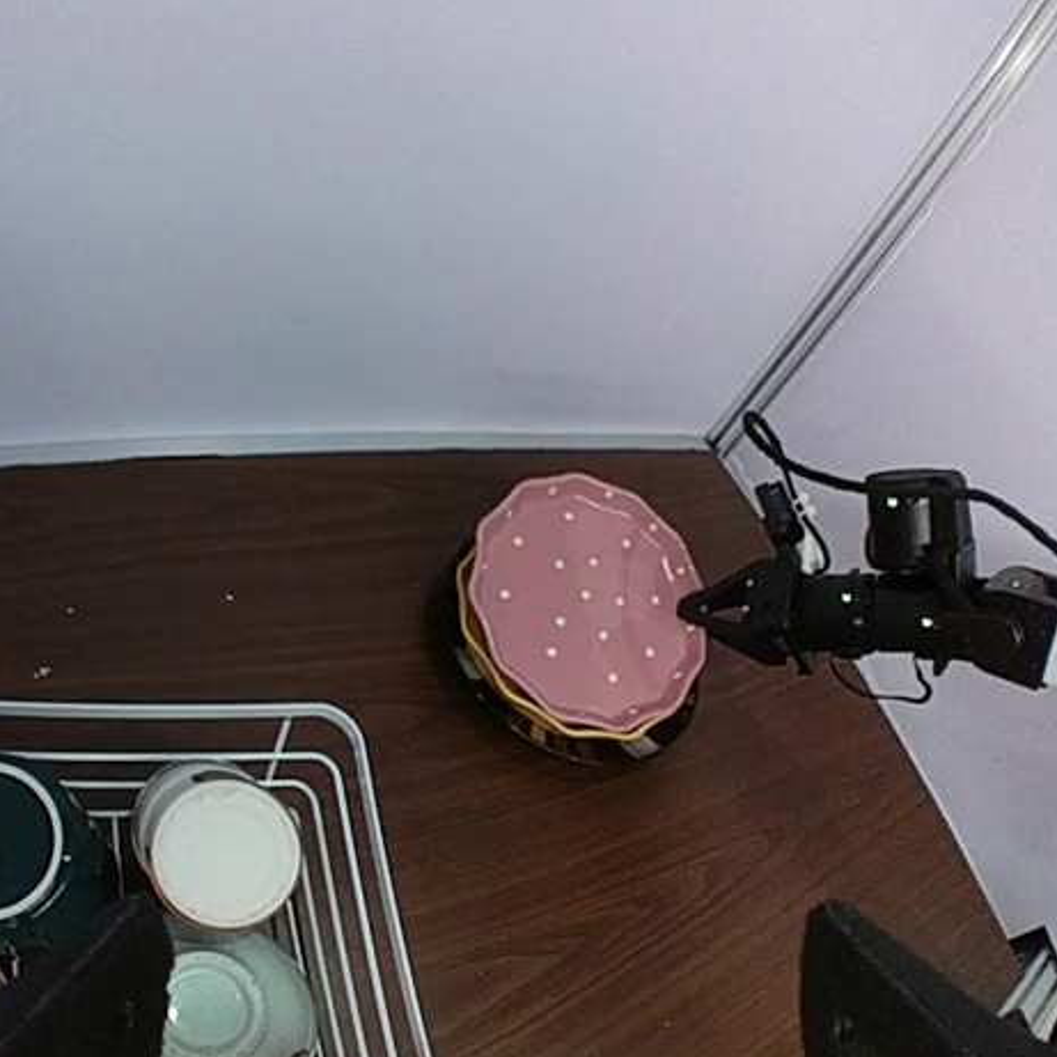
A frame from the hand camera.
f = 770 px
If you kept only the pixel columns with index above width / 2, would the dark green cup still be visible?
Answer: No
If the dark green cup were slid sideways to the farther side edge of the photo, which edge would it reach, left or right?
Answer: Right
